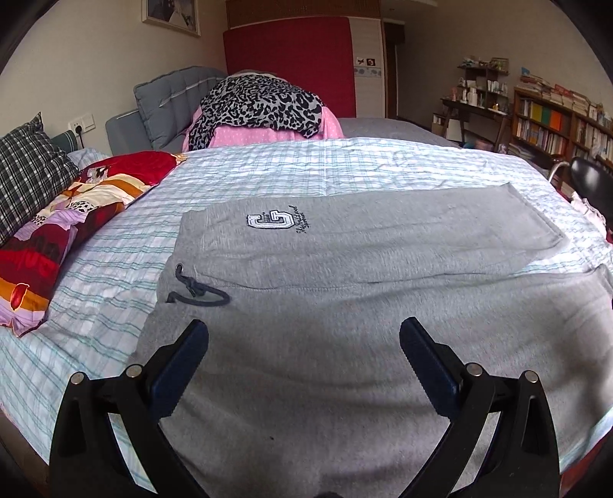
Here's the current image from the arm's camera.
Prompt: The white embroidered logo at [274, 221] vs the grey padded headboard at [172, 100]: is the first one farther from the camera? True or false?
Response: False.

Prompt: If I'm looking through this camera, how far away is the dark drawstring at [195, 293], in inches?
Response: About 8.6 in.

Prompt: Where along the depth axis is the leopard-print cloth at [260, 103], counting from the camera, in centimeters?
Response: It's 89.2 cm away.

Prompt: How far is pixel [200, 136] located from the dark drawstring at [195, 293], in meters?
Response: Somewhere around 1.171 m.

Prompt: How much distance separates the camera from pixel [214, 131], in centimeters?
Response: I'd estimate 90.9 cm.

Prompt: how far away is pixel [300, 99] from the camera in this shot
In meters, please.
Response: Around 0.893 m.

